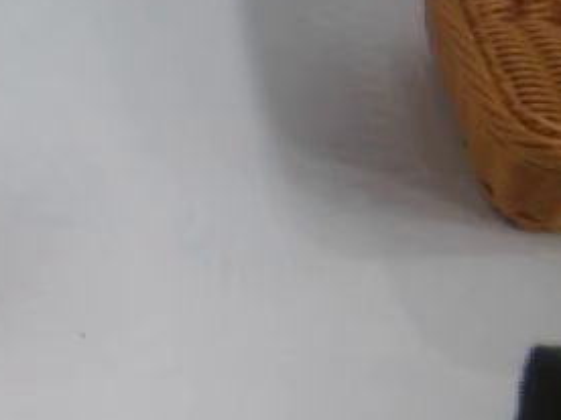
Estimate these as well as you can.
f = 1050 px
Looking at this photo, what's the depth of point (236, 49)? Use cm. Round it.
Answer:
About 54cm from the camera.
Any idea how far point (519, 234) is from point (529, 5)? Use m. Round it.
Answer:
I'd say 0.14m.
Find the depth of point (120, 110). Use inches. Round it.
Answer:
20in from the camera.
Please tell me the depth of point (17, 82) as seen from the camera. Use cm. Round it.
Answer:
About 50cm from the camera.
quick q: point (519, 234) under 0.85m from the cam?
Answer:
Yes
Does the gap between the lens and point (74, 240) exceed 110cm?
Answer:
No
